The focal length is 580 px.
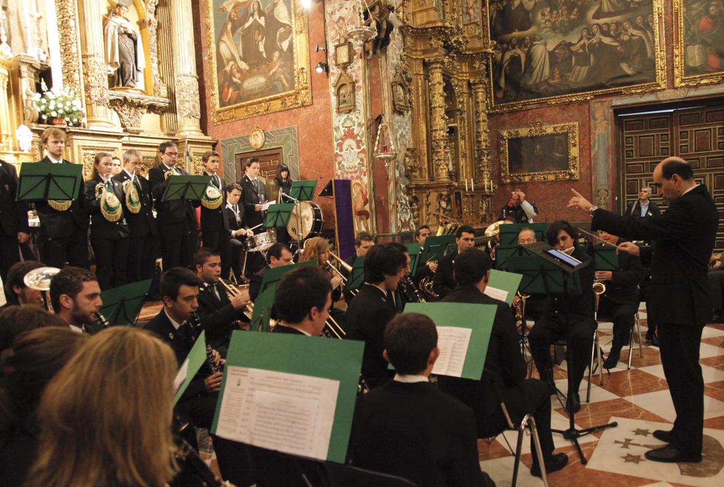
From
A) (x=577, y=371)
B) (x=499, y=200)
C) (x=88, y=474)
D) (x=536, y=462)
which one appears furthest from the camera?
(x=499, y=200)

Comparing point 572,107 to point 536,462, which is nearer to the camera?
point 536,462

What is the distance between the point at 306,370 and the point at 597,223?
2.56 m

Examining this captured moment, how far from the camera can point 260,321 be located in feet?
11.6

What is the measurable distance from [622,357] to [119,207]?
19.0 ft

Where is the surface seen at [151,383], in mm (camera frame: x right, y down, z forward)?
(-506, 338, 1397)

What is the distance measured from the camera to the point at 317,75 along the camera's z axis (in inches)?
434

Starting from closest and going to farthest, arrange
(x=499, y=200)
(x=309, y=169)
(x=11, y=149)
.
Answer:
(x=11, y=149) < (x=309, y=169) < (x=499, y=200)

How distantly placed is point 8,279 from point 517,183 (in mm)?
11255

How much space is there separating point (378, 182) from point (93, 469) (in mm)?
9062

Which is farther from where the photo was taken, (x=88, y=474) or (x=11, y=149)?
(x=11, y=149)

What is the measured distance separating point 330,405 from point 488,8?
13.0 m

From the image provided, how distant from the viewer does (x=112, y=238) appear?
22.6 ft

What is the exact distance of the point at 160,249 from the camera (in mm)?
7863

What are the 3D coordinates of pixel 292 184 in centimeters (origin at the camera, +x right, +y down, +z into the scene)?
(-121, -103, 1007)

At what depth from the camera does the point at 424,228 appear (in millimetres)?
7770

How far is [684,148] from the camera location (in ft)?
38.4

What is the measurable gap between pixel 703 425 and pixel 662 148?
366 inches

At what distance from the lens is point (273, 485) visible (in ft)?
7.65

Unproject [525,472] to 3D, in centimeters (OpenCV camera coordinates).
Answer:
(102, 142, 361)

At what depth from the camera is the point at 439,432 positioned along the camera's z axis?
1994 mm

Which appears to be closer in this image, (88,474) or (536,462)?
(88,474)

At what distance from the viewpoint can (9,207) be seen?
622cm
